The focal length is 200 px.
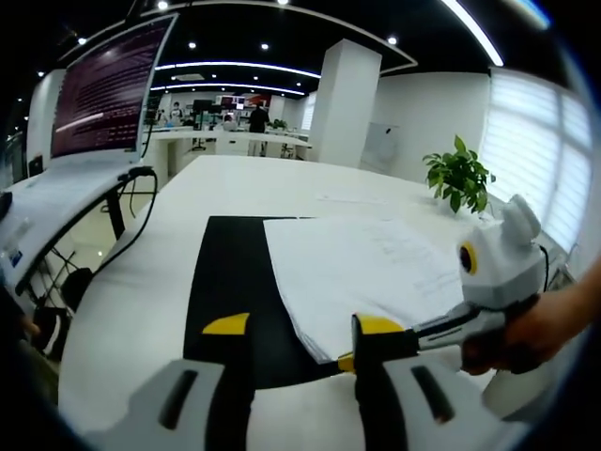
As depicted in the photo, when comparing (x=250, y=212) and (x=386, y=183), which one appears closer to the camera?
(x=250, y=212)

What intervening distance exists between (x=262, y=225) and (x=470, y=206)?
99.8 centimetres

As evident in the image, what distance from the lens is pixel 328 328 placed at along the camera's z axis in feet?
0.628

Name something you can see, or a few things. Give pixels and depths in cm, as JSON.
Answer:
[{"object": "potted plant", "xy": [456, 174], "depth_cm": 68.2}]

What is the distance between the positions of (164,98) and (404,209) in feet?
23.743

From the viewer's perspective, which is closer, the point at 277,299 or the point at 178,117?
the point at 277,299

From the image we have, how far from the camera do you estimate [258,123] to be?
397.8cm

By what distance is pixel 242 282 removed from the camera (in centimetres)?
23.6

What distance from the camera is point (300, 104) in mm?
6163

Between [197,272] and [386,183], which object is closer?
[197,272]

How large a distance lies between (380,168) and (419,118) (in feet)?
3.965

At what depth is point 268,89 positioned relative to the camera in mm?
5636

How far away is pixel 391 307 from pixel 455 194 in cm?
76.8

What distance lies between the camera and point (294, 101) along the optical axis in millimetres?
6112

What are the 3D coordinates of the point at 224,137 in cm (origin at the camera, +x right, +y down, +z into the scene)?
(-90.0, -100.5, 199.8)

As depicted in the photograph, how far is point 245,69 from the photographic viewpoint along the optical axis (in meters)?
4.374

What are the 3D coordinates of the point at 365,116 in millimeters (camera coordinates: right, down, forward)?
(985, -1688, 2653)

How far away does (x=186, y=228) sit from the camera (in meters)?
0.314
